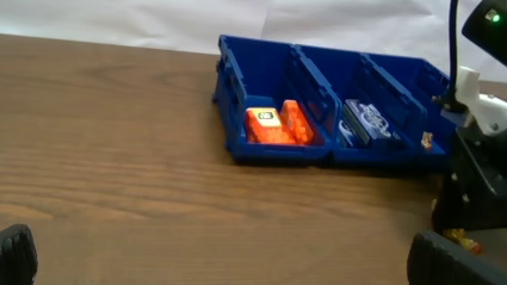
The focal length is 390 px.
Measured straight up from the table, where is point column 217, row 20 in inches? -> 2.3 inches
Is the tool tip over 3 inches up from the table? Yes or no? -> yes
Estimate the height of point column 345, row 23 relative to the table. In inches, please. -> 3.2 inches
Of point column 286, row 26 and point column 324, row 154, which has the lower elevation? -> point column 324, row 154
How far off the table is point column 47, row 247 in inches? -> 0.0 inches
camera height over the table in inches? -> 9.8 inches
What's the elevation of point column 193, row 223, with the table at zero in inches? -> 0.0 inches
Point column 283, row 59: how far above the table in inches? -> 2.4 inches
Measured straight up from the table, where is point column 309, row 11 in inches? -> 3.7 inches
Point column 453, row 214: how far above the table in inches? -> 1.2 inches
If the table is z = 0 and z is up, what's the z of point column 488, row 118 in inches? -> 4.5 inches
